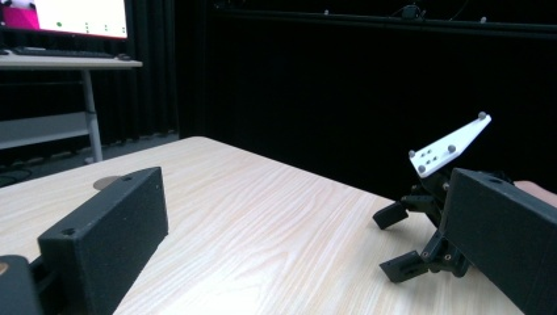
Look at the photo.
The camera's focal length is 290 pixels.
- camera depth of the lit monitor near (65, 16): 1.59 m
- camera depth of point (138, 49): 2.27 m
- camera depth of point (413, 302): 0.27 m
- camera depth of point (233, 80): 1.68 m
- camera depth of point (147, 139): 2.57 m
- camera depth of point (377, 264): 0.32 m
